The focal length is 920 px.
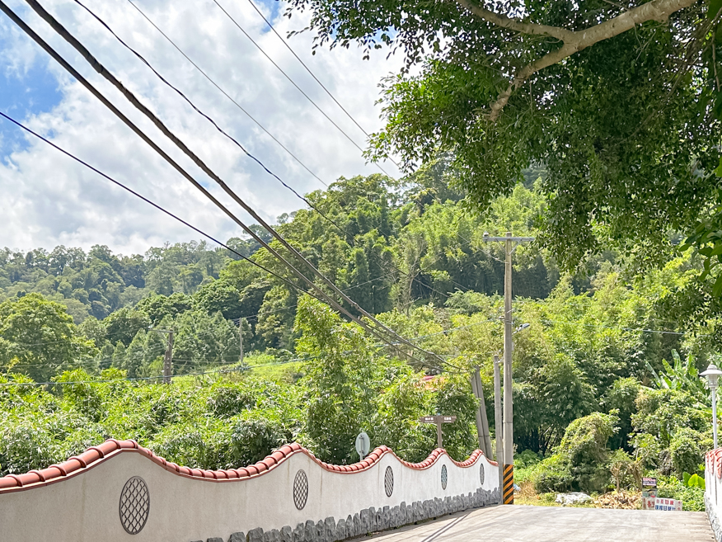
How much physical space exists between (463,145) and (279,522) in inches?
248

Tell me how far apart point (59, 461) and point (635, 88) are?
12.9 metres

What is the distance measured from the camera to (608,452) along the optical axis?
4176 centimetres

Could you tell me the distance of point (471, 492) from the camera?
2768 centimetres

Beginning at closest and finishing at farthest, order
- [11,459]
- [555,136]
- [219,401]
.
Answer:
[555,136]
[11,459]
[219,401]

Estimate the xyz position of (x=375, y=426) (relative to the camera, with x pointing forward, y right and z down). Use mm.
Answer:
(24655, 382, 4093)

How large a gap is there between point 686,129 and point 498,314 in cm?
5065

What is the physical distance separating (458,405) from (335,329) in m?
12.6

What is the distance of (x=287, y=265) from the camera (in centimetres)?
1154

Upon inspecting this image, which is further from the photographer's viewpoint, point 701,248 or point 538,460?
point 538,460

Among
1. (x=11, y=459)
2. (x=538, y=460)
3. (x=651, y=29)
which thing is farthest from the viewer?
(x=538, y=460)

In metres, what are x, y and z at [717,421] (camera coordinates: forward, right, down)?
(25.56, 9.80, 4.10)

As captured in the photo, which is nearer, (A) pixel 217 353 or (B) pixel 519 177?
(B) pixel 519 177

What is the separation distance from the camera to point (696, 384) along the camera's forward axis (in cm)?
3478

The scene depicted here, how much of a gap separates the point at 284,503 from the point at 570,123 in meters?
7.14

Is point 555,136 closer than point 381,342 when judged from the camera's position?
Yes

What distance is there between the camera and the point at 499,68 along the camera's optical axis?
32.9 ft

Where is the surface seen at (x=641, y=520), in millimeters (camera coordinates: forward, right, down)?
(21292, 6394, 5671)

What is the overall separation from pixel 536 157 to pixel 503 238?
19697 millimetres

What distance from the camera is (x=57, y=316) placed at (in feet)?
207

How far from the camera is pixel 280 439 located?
2067cm

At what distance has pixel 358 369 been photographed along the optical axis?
944 inches

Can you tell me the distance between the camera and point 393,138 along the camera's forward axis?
36.9 ft
